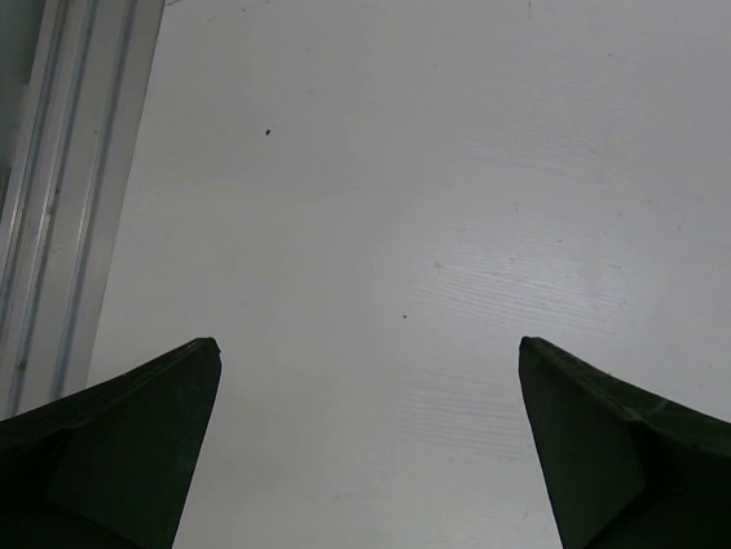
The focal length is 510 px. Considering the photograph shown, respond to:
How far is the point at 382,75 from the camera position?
16.33 inches

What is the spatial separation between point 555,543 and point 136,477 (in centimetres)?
38.8

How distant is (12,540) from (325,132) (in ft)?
1.215

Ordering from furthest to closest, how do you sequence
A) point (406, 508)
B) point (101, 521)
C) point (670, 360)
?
1. point (670, 360)
2. point (406, 508)
3. point (101, 521)

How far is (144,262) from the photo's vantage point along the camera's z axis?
1.276ft

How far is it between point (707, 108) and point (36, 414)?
1.710 feet

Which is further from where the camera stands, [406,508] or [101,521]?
[406,508]

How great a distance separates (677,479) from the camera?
2.58 inches

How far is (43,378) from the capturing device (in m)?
0.387

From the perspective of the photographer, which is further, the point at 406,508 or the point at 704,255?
the point at 704,255

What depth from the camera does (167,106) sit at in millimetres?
402

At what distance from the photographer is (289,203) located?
400 mm

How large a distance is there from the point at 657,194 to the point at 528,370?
0.363 meters

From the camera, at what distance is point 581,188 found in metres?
0.416

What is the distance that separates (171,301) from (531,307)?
0.922 ft

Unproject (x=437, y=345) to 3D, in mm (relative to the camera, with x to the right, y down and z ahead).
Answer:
(57, 56, 396)

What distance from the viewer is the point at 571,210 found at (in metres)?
0.414

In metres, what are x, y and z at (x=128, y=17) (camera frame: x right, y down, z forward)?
(-0.189, -0.205, 0.417)

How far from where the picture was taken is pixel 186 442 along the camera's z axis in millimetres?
125

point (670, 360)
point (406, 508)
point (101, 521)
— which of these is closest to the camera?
point (101, 521)

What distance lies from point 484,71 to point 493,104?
28 millimetres

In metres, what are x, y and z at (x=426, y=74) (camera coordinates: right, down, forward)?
(0.050, -0.163, 0.417)
